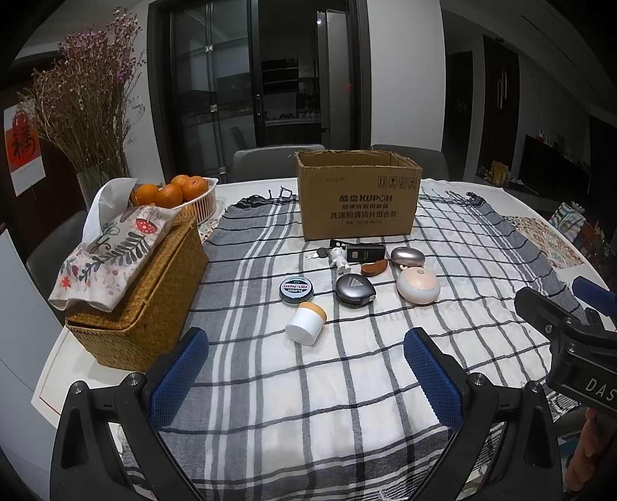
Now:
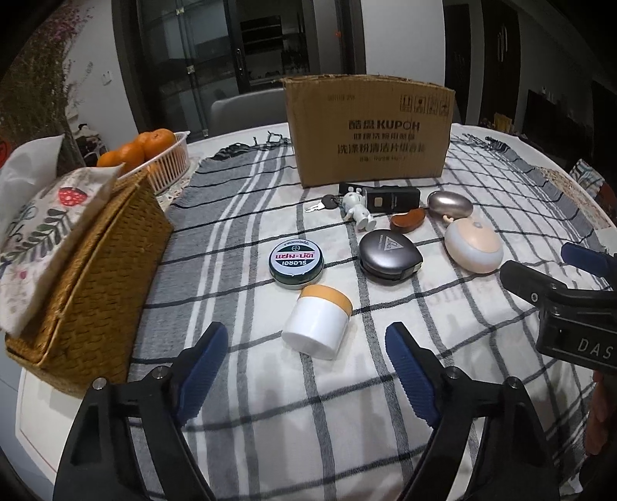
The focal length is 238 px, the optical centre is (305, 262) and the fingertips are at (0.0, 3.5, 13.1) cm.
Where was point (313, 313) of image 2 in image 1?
[304, 317]
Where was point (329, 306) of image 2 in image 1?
[314, 314]
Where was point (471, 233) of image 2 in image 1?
[415, 277]
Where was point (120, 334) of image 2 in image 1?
[175, 324]
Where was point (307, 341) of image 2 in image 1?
[300, 332]
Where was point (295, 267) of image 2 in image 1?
[296, 293]
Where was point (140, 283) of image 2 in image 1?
[188, 295]
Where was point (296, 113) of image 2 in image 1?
[303, 190]
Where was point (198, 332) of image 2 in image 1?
[230, 328]
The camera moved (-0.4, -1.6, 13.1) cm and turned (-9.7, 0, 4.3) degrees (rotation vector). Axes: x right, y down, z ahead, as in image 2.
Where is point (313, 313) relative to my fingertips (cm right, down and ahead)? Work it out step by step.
Match in image 1: (304, 317)
Lens distortion: small
Without the rotation = (304, 317) rotated by (9.7, 0, -4.3) degrees = (307, 276)
Parallax in y = 276 - 313 = -37 px
Pixels from centre = 276 - 262 = 14 px
Depth = (focal length × move down - pixels from centre × move ahead) / parallax = (238 × (-1.6) - 14 × 13.1) / (-37) = (-380.8 - 183.4) / (-37) = -564.2 / (-37) = 15.2 cm
Right of the camera = (x - centre x) × depth / focal length = (313 - 305) × 15.2 / 238 = 0.5 cm
Down from the camera = (y - centre y) × depth / focal length = (313 - 262) × 15.2 / 238 = 3.3 cm
Offset = (right, down, depth) - fingertips = (0.5, 3.3, 15.2) - (0.0, 3.5, 13.1) = (0.5, -0.2, 2.1) cm
Between the fingers? no
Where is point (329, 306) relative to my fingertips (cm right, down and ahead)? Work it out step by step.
Match in image 1: (314, 314)
Lens distortion: small
Without the rotation = (314, 314) rotated by (9.7, 0, -4.3) degrees = (316, 272)
Parallax in y = 272 - 306 = -34 px
Pixels from centre = 272 - 262 = 10 px
Depth = (focal length × move down - pixels from centre × move ahead) / parallax = (238 × (-1.6) - 10 × 13.1) / (-34) = (-380.8 - 131) / (-34) = -511.8 / (-34) = 15.1 cm
Right of the camera = (x - centre x) × depth / focal length = (329 - 305) × 15.1 / 238 = 1.5 cm
Down from the camera = (y - centre y) × depth / focal length = (306 - 262) × 15.1 / 238 = 2.8 cm
Offset = (right, down, depth) - fingertips = (1.5, 2.8, 15.1) - (0.0, 3.5, 13.1) = (1.5, -0.7, 2.0) cm
Between the fingers? no
